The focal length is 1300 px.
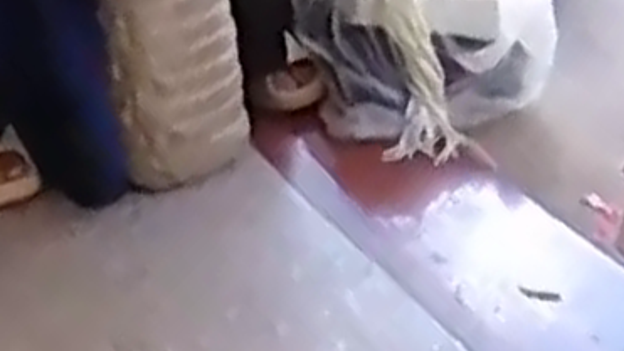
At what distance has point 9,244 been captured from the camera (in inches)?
59.94

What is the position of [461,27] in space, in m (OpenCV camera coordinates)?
(0.195, -0.193, 1.685)

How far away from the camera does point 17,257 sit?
4.932 ft

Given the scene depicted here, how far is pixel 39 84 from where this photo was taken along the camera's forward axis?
157.5 centimetres

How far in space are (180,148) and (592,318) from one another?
0.524 metres

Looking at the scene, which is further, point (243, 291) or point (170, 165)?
point (170, 165)

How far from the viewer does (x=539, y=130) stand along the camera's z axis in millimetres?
1689

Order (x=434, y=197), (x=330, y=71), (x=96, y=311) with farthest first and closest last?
(x=330, y=71), (x=434, y=197), (x=96, y=311)

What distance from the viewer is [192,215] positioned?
1.544 m

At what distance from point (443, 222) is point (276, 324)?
252 mm

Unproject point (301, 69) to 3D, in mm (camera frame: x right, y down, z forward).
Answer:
(-13, -140, 1732)

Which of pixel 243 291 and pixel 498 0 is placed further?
pixel 498 0

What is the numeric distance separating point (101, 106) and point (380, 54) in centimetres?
36.7

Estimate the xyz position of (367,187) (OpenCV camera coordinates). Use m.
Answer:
(0.067, 0.014, 1.579)

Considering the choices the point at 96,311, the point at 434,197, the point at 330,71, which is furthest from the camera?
the point at 330,71

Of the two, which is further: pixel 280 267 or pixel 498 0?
pixel 498 0

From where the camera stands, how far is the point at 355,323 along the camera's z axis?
4.437 ft

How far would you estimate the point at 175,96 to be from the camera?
5.021 ft

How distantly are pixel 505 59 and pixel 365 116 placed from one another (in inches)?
7.84

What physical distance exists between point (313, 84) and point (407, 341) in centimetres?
49.8

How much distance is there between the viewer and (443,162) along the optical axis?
1.612 metres

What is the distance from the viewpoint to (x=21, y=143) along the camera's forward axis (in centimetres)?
159.6

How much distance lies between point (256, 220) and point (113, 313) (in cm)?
20.8
